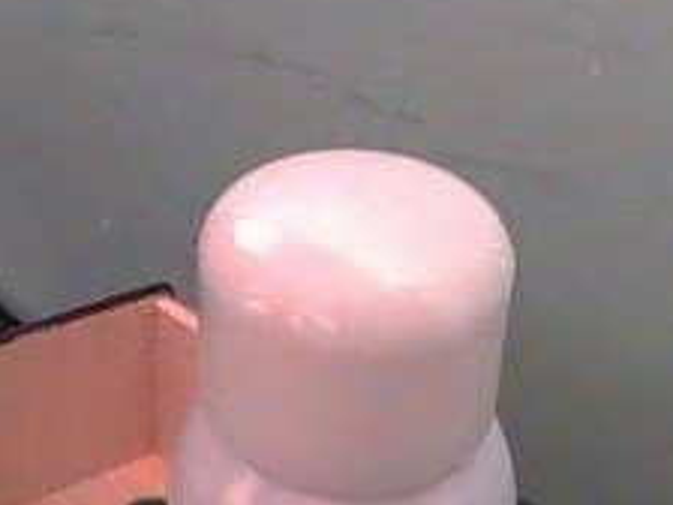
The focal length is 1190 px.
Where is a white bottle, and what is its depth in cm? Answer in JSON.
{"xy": [338, 485], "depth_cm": 12.1}
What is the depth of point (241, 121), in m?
0.46
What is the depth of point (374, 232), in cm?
11.6
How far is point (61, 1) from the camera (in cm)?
53.6
